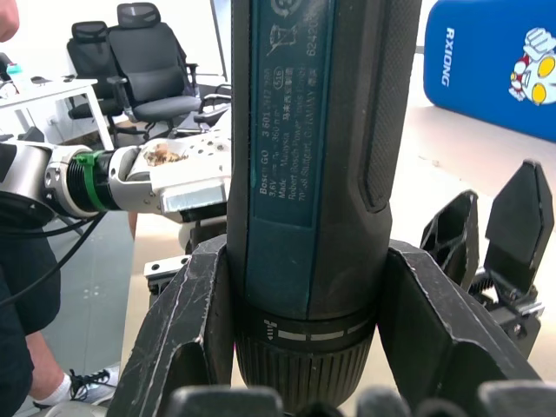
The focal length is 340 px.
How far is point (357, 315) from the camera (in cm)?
7.5
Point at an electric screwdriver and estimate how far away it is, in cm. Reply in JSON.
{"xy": [321, 74], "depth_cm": 5.8}
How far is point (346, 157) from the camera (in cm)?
6.1
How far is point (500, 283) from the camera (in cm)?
17.3
